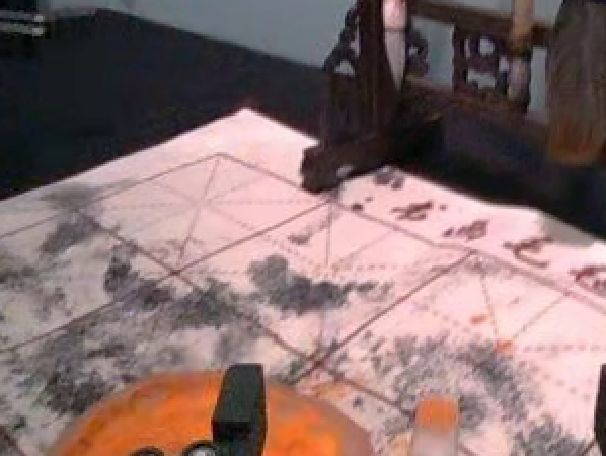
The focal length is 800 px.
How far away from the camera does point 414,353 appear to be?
1.025ft

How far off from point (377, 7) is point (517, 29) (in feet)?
0.31

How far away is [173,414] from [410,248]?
5.98 inches

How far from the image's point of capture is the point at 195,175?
480 mm

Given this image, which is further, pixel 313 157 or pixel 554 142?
pixel 313 157

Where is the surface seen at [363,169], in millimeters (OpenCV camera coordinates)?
(36, -34, 461)

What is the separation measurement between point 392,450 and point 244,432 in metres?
0.13

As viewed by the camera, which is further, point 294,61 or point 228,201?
point 294,61

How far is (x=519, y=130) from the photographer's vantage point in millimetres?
374

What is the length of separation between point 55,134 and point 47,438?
300mm

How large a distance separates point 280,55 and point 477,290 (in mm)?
398

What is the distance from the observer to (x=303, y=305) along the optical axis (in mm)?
353

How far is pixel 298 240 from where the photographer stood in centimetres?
40.2

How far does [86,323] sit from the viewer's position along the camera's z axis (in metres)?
0.36

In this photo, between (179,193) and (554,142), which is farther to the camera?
(179,193)

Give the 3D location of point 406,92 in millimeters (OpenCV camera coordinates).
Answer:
(56, -74, 427)

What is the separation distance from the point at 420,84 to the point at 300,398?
206mm

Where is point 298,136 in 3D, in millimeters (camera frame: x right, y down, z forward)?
(-2, -60, 518)

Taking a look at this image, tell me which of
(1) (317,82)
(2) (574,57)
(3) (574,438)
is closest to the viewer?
(3) (574,438)

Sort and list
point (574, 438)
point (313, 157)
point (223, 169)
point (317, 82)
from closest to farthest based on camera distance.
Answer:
point (574, 438) → point (313, 157) → point (223, 169) → point (317, 82)

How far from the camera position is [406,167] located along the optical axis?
46.6 cm

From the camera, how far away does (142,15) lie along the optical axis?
843 millimetres

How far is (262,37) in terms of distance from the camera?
699 mm
